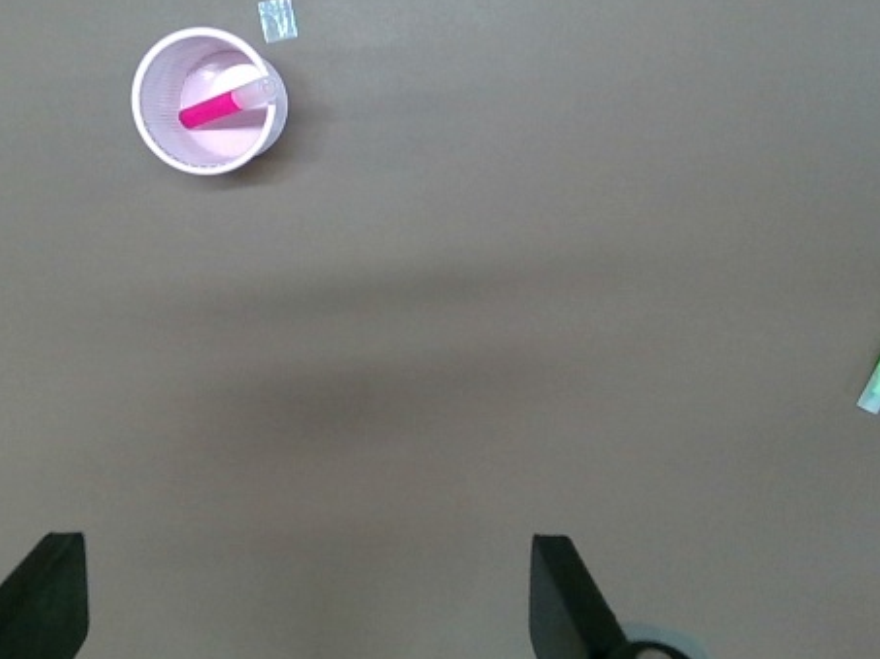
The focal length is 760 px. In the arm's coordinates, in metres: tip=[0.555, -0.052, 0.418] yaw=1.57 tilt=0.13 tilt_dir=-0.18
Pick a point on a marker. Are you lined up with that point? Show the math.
Marker: at (214, 107)
Where the gripper would land: (358, 229)
Gap right in the image ≈ -0.095 m
Gap up in the image ≈ 0.094 m
Image right, in the arm's axes = (cos(yaw), sin(yaw)) = (cos(1.57), sin(1.57)) = (0.001, 1.000)
Image up, in the arm's axes = (-sin(yaw), cos(yaw)) = (-1.000, 0.001)
Move = gap right * image right + gap up * image up = -0.095 * (0.001, 1.000) + 0.094 * (-1.000, 0.001) = (-0.094, -0.095) m
Target = tip + move = (0.555, -0.052) + (-0.094, -0.095) = (0.461, -0.147) m
Length of the move = sqrt((-0.094)^2 + (-0.095)^2) = 0.134 m
Lined up (within 0.02 m)? 0.134 >= 0.02, so no
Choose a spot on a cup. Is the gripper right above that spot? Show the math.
Cup: at (146, 111)
Where the gripper would land: (358, 229)
Gap right in the image ≈ -0.133 m
Gap up in the image ≈ 0.093 m
Image right, in the arm's axes = (cos(yaw), sin(yaw)) = (cos(1.57), sin(1.57)) = (0.001, 1.000)
Image up, in the arm's axes = (-sin(yaw), cos(yaw)) = (-1.000, 0.001)
Move = gap right * image right + gap up * image up = -0.133 * (0.001, 1.000) + 0.093 * (-1.000, 0.001) = (-0.093, -0.133) m
Target = tip + move = (0.555, -0.052) + (-0.093, -0.133) = (0.462, -0.185) m
Length of the move = sqrt((-0.093)^2 + (-0.133)^2) = 0.162 m
Lined up (within 0.02 m)? 0.162 >= 0.02, so no
